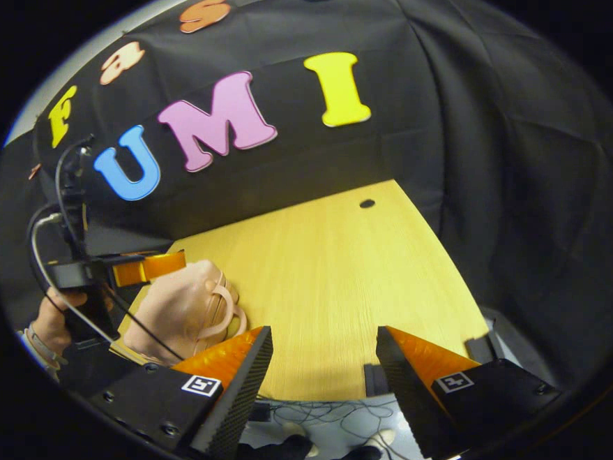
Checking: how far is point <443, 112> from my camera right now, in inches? 22.2 in
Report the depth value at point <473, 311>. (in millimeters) 297 mm
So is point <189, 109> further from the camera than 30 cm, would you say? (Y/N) Y
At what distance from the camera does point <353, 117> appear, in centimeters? 61.4 cm
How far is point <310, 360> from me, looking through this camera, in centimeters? 34.9 cm
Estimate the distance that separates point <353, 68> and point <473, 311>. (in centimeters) 77.3 cm
